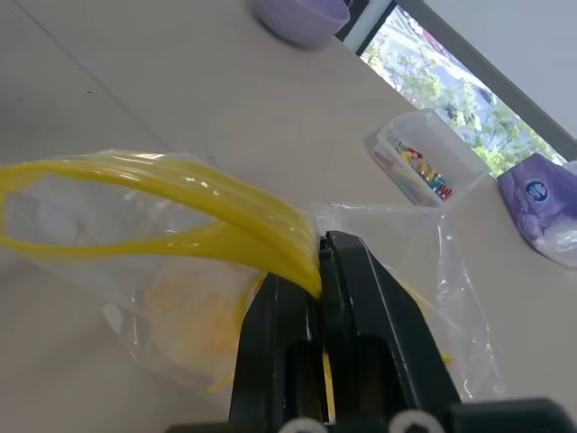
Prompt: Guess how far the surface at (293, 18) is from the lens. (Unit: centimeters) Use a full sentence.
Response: The camera sees the surface at (293, 18) at a depth of 37.9 cm.

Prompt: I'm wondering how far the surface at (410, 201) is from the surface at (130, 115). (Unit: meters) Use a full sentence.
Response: Measured in 3D, the distance from the surface at (130, 115) to the surface at (410, 201) is 0.262 m.

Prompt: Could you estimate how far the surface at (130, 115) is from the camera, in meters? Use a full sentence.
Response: Seen from the camera, the surface at (130, 115) lies at a depth of 0.239 m.

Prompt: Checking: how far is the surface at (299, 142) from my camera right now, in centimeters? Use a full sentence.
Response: From the lens, the surface at (299, 142) is about 31.6 cm away.

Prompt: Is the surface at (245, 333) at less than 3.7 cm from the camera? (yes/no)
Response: no

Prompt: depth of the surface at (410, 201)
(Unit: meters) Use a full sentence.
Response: The surface at (410, 201) sits 0.354 m from the camera.

